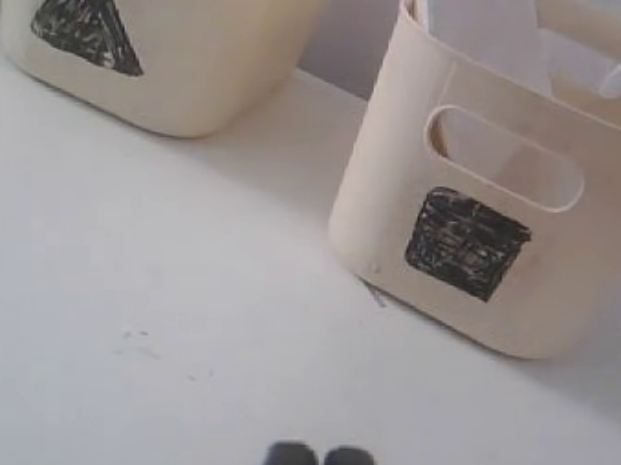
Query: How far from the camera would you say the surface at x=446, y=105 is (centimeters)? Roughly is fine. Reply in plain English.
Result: The surface at x=446, y=105 is at a depth of 43 centimeters.
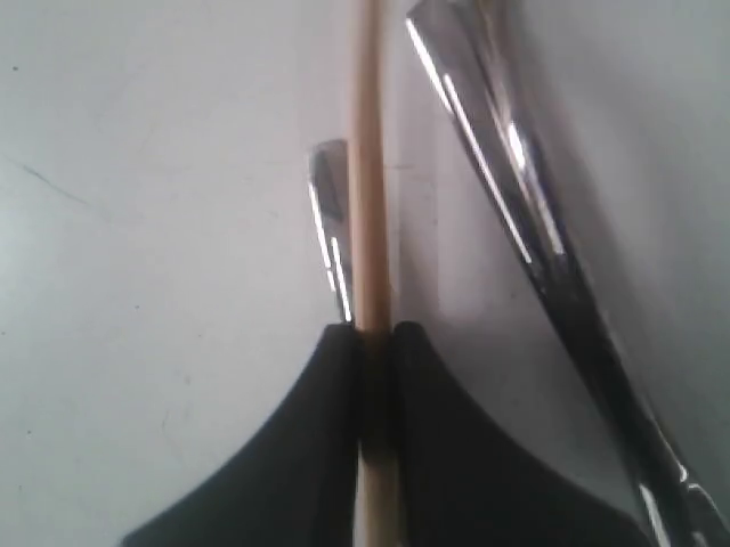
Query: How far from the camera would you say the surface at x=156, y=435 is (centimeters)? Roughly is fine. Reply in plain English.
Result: The surface at x=156, y=435 is at a depth of 15 centimeters.
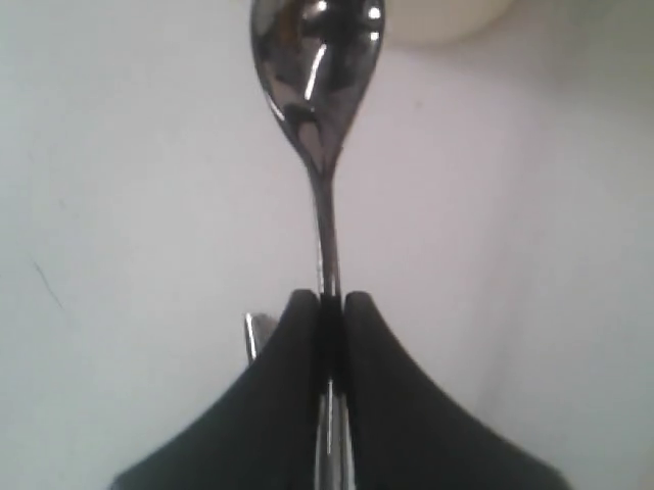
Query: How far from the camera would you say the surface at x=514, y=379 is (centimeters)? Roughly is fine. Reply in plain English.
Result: The surface at x=514, y=379 is at a depth of 19 centimeters.
